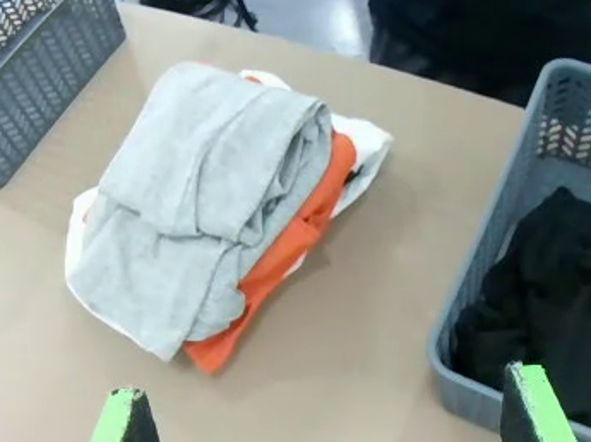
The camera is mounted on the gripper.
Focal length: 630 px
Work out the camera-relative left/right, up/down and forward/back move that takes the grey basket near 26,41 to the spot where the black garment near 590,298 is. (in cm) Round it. right 55, then down 27, then back 15
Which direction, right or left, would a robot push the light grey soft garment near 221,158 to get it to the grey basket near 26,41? left
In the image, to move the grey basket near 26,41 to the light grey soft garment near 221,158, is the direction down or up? down
